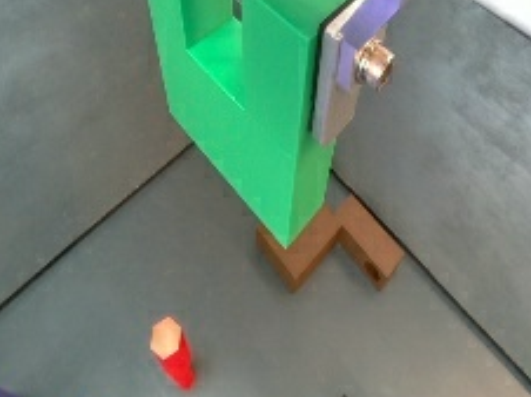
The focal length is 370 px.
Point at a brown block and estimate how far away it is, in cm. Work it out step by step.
Pixel: (294, 264)
Edges: (272, 260), (332, 216)
Span in pixels = sqrt((332 - 272)**2 + (260 - 216)**2) = 74 px
Actual span ~ 7.4 cm
Depth = focal length * actual span / span in pixels = 370 * 7.4 / 74 = 37.0 cm
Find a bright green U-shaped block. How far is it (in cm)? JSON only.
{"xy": [271, 106], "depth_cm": 15.0}
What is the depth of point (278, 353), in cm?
35.8
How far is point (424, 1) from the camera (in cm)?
30.3
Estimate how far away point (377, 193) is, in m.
0.42
